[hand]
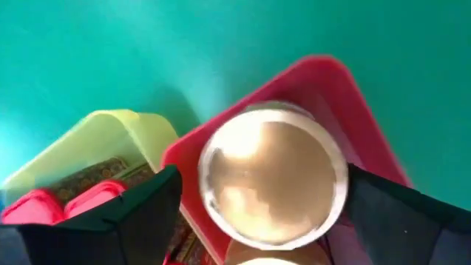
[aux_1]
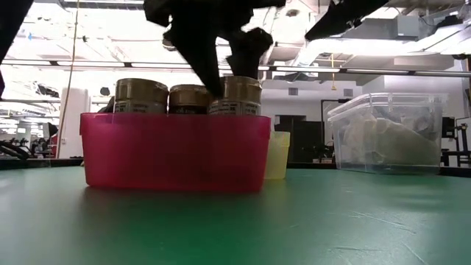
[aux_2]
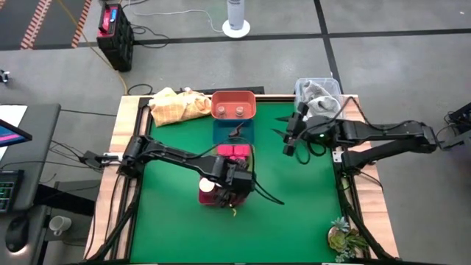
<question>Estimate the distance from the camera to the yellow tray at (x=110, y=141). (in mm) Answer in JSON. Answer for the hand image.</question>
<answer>{"estimate_mm": 209}</answer>
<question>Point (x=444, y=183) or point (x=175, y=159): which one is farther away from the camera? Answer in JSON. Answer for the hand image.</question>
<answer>{"estimate": "point (x=444, y=183)"}</answer>
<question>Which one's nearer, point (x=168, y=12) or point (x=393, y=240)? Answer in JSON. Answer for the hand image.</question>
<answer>{"estimate": "point (x=393, y=240)"}</answer>
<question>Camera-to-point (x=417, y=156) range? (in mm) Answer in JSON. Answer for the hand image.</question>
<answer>{"estimate_mm": 181}</answer>
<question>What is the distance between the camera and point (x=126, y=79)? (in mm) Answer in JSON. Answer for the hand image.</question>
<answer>{"estimate_mm": 209}</answer>
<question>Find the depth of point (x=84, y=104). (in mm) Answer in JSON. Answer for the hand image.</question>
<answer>{"estimate_mm": 221}</answer>
